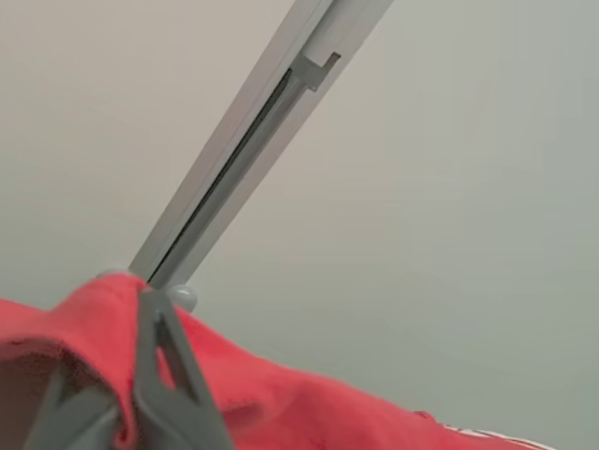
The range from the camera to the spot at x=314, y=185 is 60 centimeters.
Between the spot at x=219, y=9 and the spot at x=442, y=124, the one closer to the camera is the spot at x=219, y=9.
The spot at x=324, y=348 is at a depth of 73 centimeters.
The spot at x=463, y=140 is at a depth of 63 centimeters.
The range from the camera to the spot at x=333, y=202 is 62 centimeters.
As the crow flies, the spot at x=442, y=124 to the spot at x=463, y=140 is 3 centimeters.
